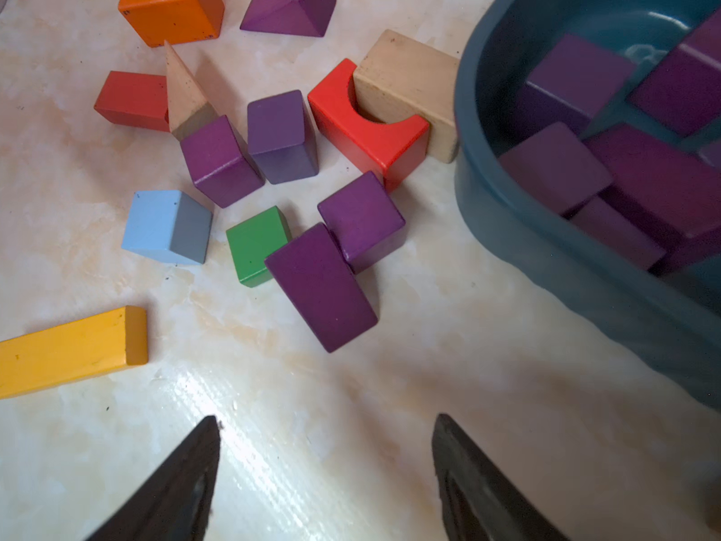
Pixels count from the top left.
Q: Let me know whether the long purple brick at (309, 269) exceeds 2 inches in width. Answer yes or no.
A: no
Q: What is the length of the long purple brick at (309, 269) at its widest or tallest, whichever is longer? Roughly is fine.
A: 2 inches
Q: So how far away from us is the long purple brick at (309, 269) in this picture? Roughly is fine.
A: 5 inches
